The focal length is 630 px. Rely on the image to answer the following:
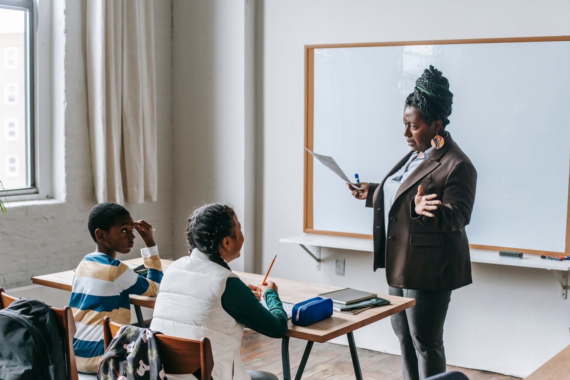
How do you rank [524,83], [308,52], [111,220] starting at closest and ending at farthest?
[111,220]
[524,83]
[308,52]

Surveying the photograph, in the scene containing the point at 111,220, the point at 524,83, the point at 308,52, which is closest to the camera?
the point at 111,220

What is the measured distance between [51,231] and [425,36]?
257 centimetres

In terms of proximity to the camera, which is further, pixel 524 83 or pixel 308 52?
pixel 308 52

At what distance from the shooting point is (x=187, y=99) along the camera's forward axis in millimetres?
4621

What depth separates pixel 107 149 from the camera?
161 inches

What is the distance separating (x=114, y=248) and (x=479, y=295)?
2.16 meters

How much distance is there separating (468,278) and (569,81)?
1.17 metres

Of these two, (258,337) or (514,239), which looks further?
(258,337)

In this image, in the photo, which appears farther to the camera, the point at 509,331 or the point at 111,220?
the point at 509,331

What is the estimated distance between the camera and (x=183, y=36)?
4.59 m

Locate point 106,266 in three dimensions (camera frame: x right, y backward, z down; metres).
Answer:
(-0.70, -2.44, 0.30)

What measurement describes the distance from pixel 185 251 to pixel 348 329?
8.70 feet

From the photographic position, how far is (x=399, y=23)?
3.77 m

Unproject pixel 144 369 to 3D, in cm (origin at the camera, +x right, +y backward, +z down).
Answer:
(-40, -177, 51)

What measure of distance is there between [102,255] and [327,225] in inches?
73.2

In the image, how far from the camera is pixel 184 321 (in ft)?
6.49

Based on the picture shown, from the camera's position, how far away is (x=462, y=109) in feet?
11.7

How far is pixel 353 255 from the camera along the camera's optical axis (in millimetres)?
4047

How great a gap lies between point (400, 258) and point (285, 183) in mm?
1260

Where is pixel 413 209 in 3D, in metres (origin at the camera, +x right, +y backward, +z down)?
(0.66, -3.19, 0.10)

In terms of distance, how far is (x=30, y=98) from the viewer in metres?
3.91

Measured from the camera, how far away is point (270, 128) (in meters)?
4.32
